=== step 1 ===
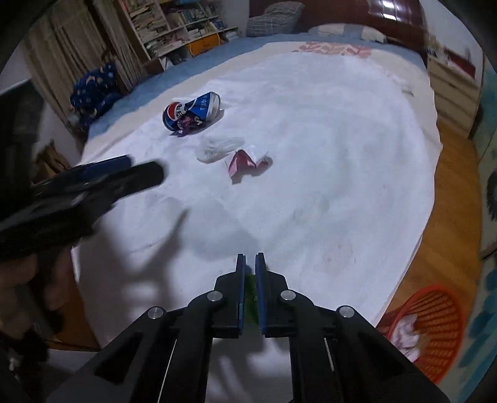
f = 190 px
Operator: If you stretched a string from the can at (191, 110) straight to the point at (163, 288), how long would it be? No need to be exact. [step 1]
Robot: 26 centimetres
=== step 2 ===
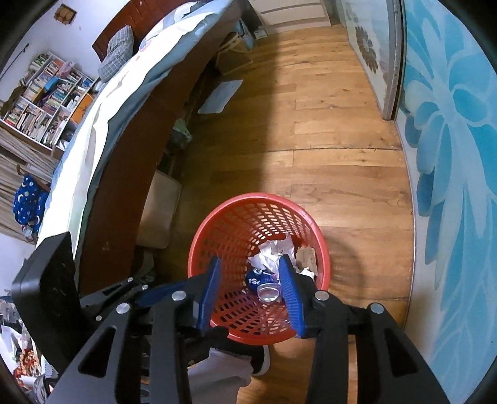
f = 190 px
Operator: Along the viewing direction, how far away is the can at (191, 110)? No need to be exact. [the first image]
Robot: 26 centimetres
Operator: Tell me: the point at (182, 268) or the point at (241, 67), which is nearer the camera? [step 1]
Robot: the point at (182, 268)
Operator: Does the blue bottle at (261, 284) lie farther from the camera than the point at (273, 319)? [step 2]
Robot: yes
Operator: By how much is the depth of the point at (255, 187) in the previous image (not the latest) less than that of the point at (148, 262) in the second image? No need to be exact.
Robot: 53 centimetres
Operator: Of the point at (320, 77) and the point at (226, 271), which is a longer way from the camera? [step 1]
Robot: the point at (320, 77)
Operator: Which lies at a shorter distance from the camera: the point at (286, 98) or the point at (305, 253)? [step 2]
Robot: the point at (305, 253)
